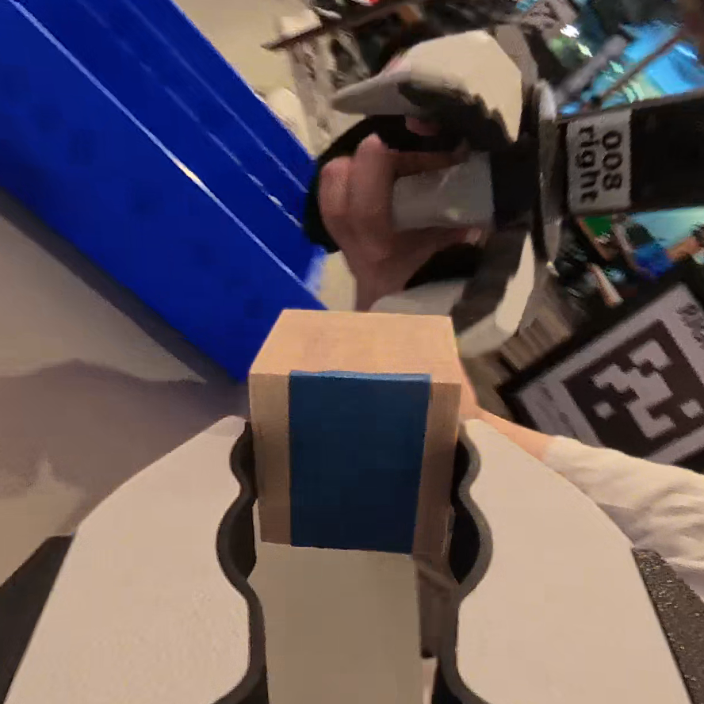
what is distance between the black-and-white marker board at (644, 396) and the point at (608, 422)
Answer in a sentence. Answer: Going straight from the black-and-white marker board at (644, 396) to the point at (608, 422) covers 6.0cm.
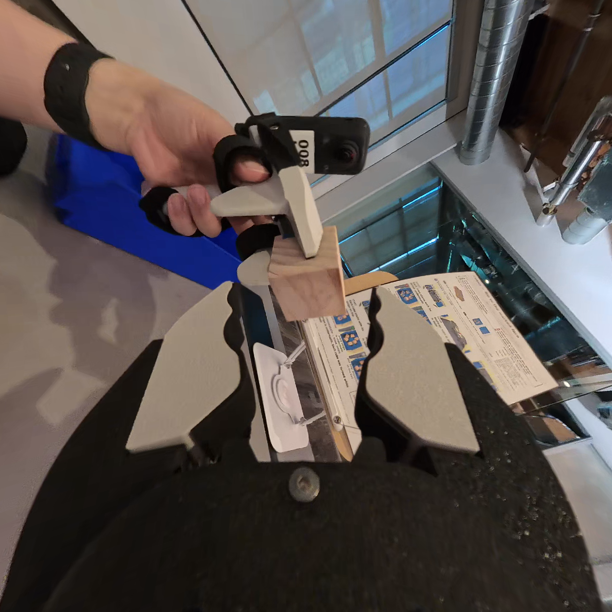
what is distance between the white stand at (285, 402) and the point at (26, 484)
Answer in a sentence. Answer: Going straight from the white stand at (285, 402) to the point at (26, 484) covers 41.8cm.
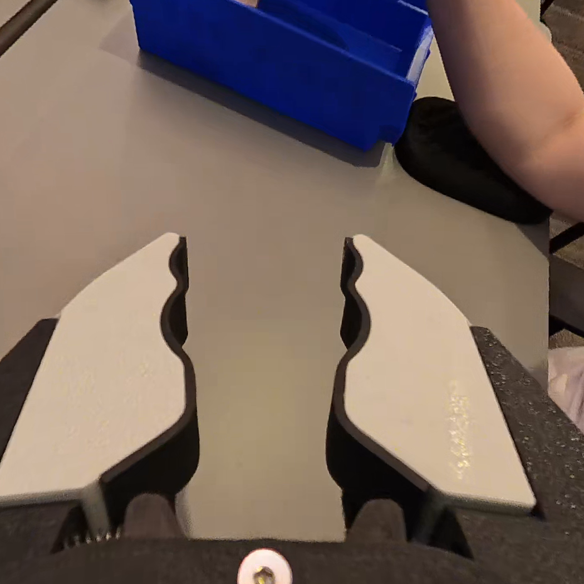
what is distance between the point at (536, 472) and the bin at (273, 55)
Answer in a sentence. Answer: Going straight from the point at (536, 472) to the bin at (273, 55) covers 41.2cm.
